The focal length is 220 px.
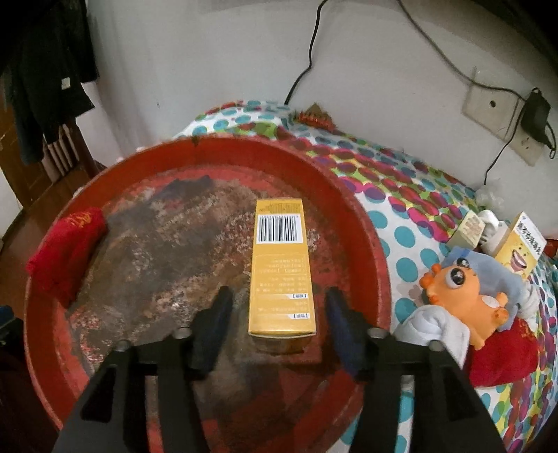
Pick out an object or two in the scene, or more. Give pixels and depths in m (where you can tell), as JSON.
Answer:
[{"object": "folded red cloth", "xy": [66, 251]}, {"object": "yellow box", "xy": [281, 265], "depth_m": 0.107}, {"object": "small carton", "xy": [469, 230]}, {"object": "white cloth", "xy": [439, 331], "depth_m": 0.087}, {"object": "charger", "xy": [534, 115]}, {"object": "orange toy", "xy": [460, 289]}]

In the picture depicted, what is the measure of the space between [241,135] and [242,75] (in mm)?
235

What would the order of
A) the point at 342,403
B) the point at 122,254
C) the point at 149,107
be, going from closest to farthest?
1. the point at 342,403
2. the point at 122,254
3. the point at 149,107

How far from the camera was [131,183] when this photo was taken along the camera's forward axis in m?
0.222

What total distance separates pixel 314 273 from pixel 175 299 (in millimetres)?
107

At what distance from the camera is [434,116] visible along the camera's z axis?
0.726 feet

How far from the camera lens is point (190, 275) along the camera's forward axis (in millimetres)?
157

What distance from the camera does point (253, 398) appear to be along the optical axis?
10.4 centimetres

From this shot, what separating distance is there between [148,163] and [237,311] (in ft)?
0.703

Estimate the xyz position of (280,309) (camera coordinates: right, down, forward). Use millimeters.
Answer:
(1, 33, 92)

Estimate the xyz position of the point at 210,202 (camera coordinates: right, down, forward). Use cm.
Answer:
(-6.9, -3.5, 20.7)

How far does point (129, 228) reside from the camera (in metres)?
0.184

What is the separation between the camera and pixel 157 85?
43.8 centimetres

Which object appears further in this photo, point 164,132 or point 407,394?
point 164,132

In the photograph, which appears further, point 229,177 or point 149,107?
point 149,107

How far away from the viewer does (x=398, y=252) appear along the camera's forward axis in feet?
0.576

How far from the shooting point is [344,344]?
0.254 feet

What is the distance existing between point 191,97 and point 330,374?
0.596 m
